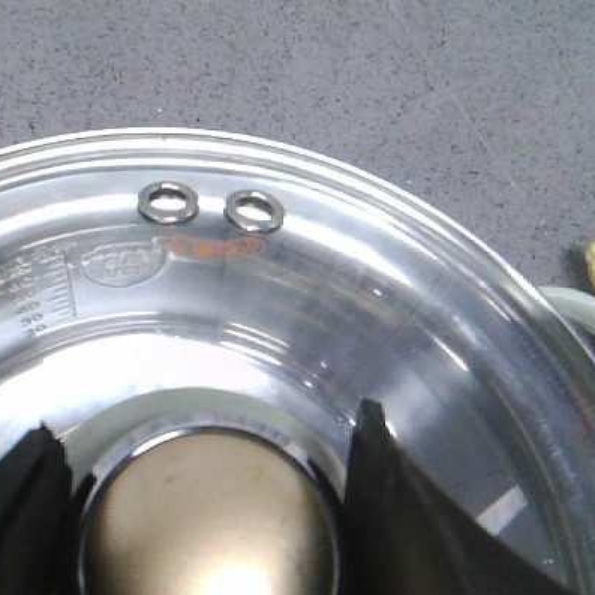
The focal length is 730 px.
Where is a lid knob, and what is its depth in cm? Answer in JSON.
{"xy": [204, 577], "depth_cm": 10.3}
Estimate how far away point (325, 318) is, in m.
0.220
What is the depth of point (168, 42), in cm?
40.9
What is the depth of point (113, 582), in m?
0.103
